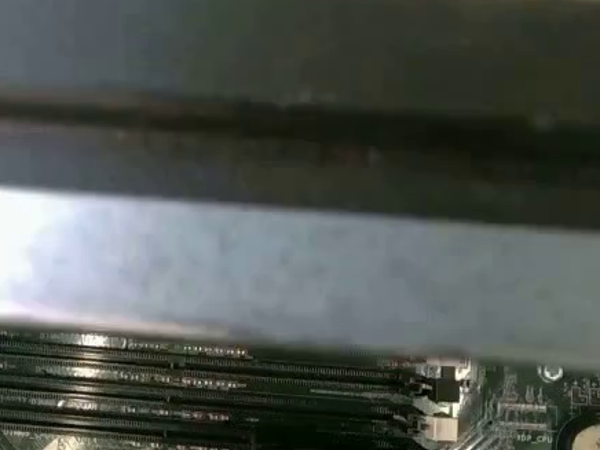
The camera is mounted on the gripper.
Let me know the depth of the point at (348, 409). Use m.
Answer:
about 0.171 m
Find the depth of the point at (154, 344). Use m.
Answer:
about 0.169 m
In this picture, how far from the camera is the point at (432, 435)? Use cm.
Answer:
about 15.8 cm
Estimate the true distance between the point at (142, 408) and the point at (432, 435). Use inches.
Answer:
about 3.5 in
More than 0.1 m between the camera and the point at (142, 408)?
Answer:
yes
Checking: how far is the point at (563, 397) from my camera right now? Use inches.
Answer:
about 7.1 in
